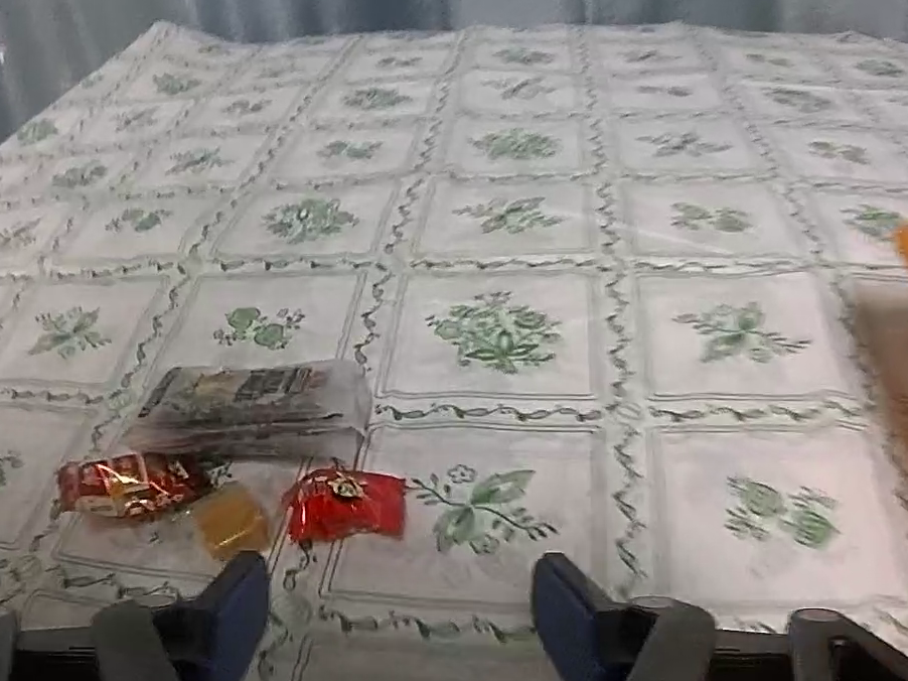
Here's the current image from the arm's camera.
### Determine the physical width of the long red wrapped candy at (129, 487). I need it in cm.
2.3

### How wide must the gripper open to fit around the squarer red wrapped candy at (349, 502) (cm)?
2.2

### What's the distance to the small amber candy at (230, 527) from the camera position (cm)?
23.6

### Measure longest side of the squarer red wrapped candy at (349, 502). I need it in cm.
3.8

